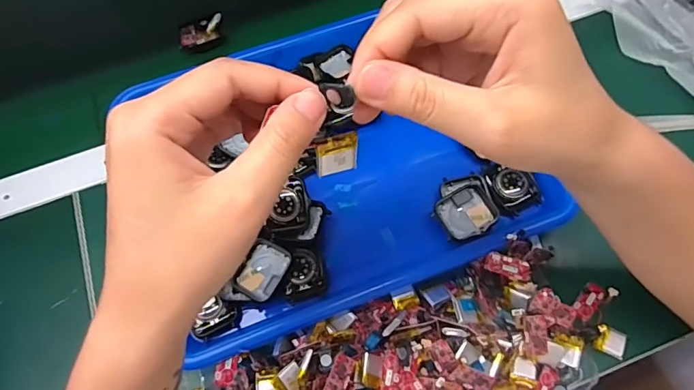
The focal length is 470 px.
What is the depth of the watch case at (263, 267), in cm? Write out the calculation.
Opposite edges: (278, 245), (247, 297)
Physical size ≈ 4.4 cm
Size in pixels = √((278 - 247)² + (297 - 245)²) = 61 px
Distance = focal length × physical size / size in pixels = 470 × 4.4 / 61 = 33.9 cm
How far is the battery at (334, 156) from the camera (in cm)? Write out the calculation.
Opposite edges: (316, 159), (357, 149)
Physical size ≈ 1.9 cm
Size in pixels = √((357 - 316)² + (159 - 149)²) = 42 px
Distance = focal length × physical size / size in pixels = 470 × 1.9 / 42 = 21.3 cm
